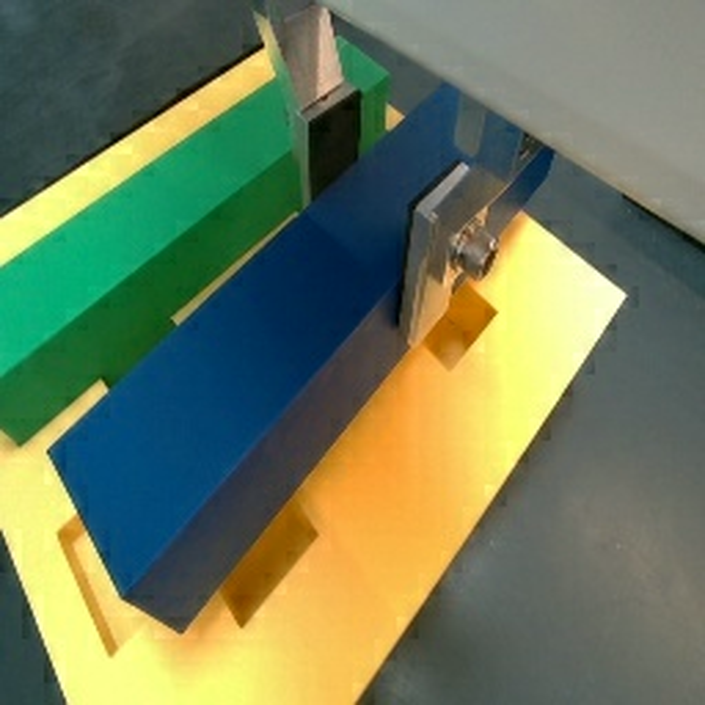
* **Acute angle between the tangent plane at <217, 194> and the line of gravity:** 89°
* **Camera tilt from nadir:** 32°
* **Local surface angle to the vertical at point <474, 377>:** 87°
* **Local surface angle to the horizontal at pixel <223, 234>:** 88°
